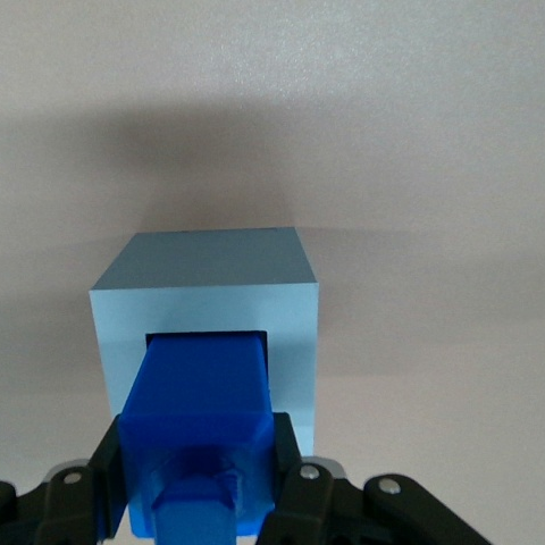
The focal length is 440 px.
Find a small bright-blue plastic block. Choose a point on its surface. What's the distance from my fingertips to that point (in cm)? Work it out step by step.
Where the fingertips would meet: at (205, 423), depth ≈ 15.5 cm
Small bright-blue plastic block: at (196, 419), depth ≈ 13.1 cm
Forward = object depth - fingertip depth = 13.1 - 15.5 = -2.4 cm
Right of the fingertips ≈ -0.1 cm
Down from the fingertips ≈ -0.9 cm
Distance = sqrt(forward^2 + right^2 + down^2) = sqrt((-2.4)^2 + (-0.1)^2 + (-0.9)^2) = 2.6 cm
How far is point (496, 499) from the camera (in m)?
0.316
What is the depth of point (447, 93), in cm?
21.6
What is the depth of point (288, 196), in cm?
23.6
